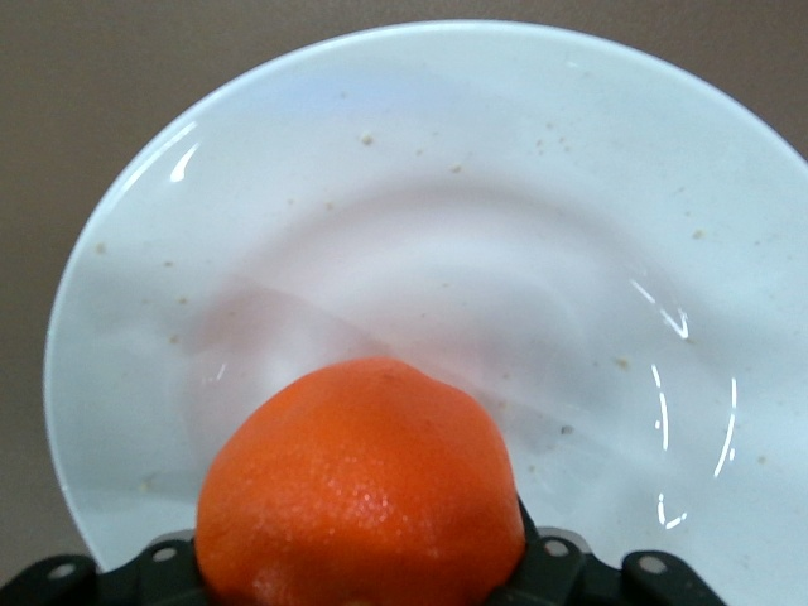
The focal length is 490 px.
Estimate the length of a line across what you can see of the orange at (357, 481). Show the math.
Actual span ≈ 7.1 cm
Endpoints: (205, 481), (513, 481)
Span in pixels = 513 - 205 = 308 px
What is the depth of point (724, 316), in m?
0.142
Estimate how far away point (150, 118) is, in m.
0.143
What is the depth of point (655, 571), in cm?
9.8
